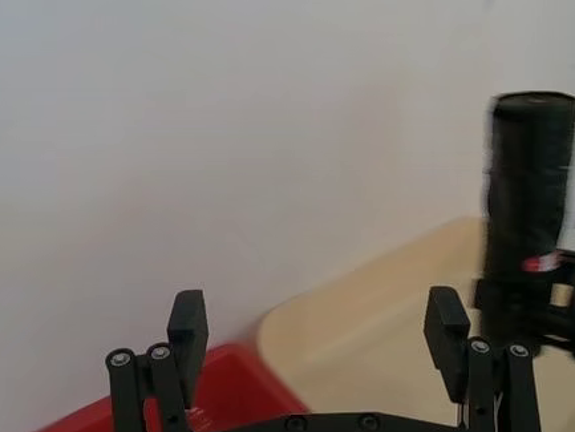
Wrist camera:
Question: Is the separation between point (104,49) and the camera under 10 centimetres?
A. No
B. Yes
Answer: A. No

